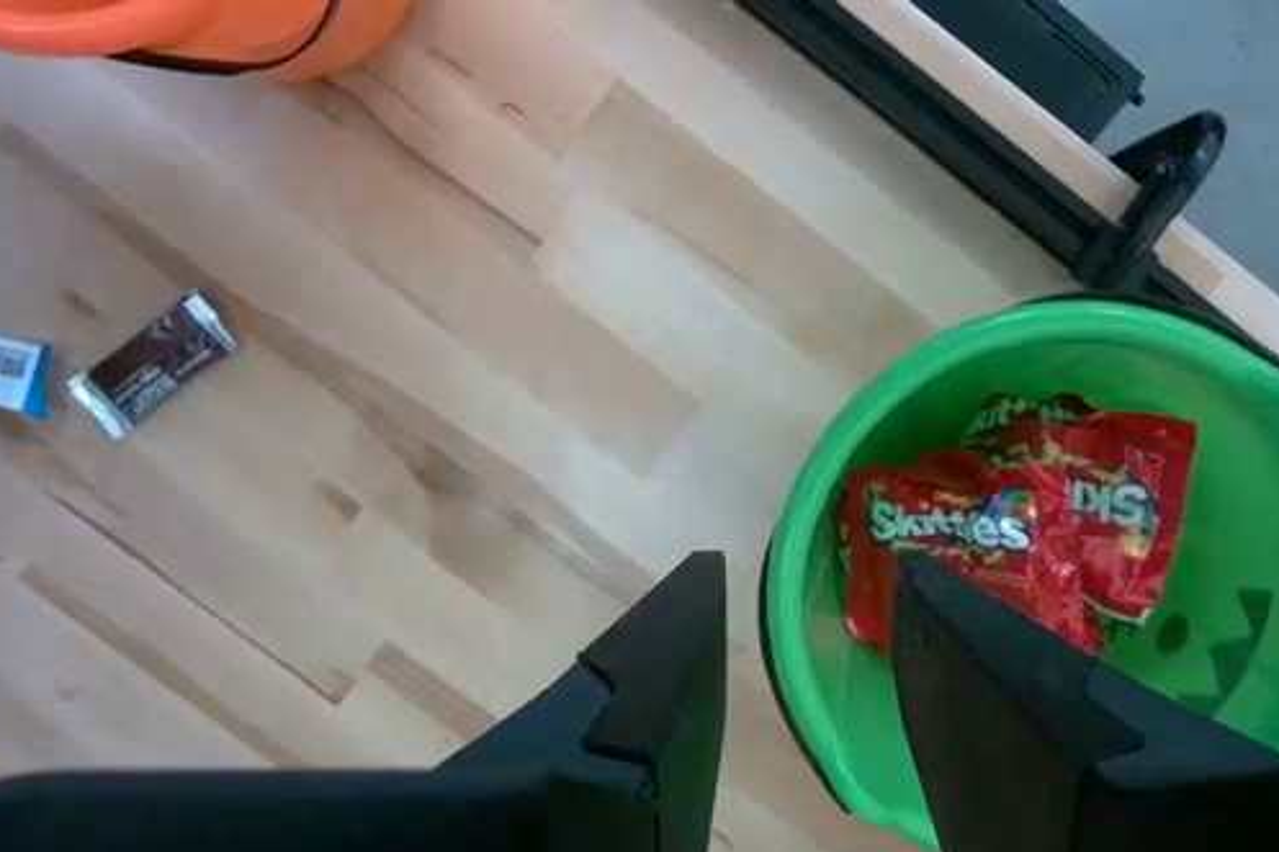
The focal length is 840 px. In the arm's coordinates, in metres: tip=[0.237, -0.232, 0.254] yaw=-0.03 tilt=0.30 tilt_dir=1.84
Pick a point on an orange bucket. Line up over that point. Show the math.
Orange bucket: pixel (202, 50)
Going straight down, the gripper lands at: (829, 491)
Offset right in the picture ≈ -0.191 m
Offset up in the picture ≈ 0.132 m
Picture right, in the arm's axes = (cos(yaw), sin(yaw)) = (cos(-0.03), sin(-0.03)) = (1.000, -0.030)
Picture up, in the arm's axes = (-sin(yaw), cos(yaw)) = (0.030, 1.000)
Move = offset right * picture right + offset up * picture up = -0.191 * (1.000, -0.030) + 0.132 * (0.030, 1.000) = (-0.187, 0.138) m
Target = tip + move = (0.237, -0.232) + (-0.187, 0.138) = (0.050, -0.094) m
Distance to move = sqrt((-0.187)^2 + 0.138^2) = 0.232 m
Lined up before the move (within 0.02 m)? 0.232 >= 0.02, so no
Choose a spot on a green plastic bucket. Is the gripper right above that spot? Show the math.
Green plastic bucket: pixel (1249, 652)
Going straight down, the gripper lands at: (829, 491)
Offset right in the picture ≈ 0.135 m
Offset up in the picture ≈ -0.055 m
Picture right, in the arm's axes = (cos(yaw), sin(yaw)) = (cos(-0.03), sin(-0.03)) = (1.000, -0.030)
Picture up, in the arm's axes = (-sin(yaw), cos(yaw)) = (0.030, 1.000)
Move = offset right * picture right + offset up * picture up = 0.135 * (1.000, -0.030) + (-0.055) * (0.030, 1.000) = (0.133, -0.059) m
Target = tip + move = (0.237, -0.232) + (0.133, -0.059) = (0.370, -0.291) m
Distance to move = sqrt(0.133^2 + (-0.059)^2) = 0.145 m
Lined up (within 0.02 m)? 0.145 >= 0.02, so no
